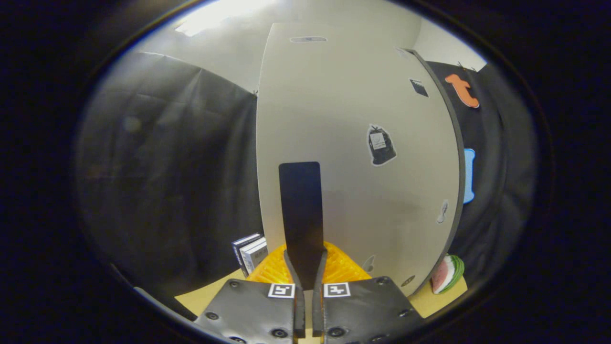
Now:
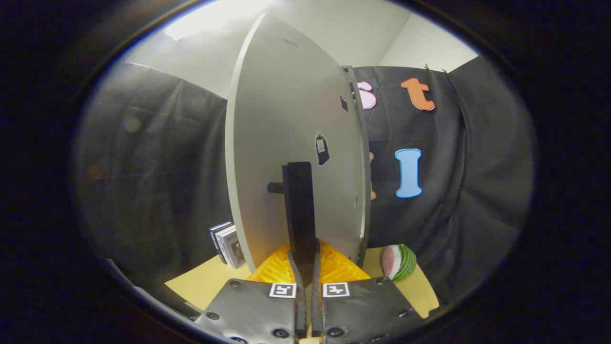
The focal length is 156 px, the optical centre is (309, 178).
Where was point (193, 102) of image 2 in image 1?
[214, 94]
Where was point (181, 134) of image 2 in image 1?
[201, 126]
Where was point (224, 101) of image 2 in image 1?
[251, 95]
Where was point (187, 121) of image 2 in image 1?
[207, 114]
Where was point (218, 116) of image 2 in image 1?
[245, 111]
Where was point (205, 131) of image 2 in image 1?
[228, 127]
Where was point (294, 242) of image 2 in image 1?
on the gripper
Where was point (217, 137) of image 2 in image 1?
[243, 132]
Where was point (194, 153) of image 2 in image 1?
[215, 147]
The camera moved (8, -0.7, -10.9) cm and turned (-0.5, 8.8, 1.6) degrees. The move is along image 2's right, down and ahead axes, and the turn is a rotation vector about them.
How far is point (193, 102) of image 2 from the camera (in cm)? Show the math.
Match in image 1: (214, 94)
Lens distortion: too large to triangulate
Depth: about 67.1 cm
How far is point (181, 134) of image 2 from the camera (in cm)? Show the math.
Match in image 1: (201, 126)
Lens distortion: too large to triangulate
Depth: about 64.0 cm
